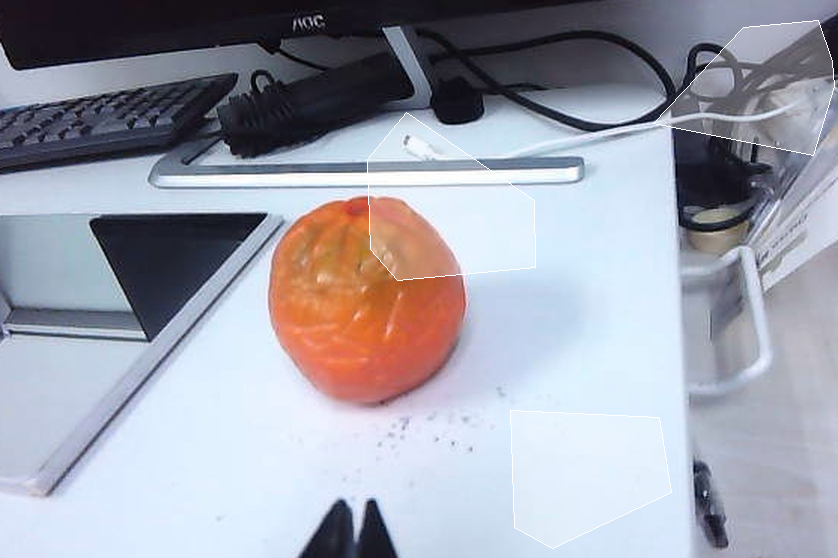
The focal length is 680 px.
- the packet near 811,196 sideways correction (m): 0.18 to the right
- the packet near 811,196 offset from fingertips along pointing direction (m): 0.22
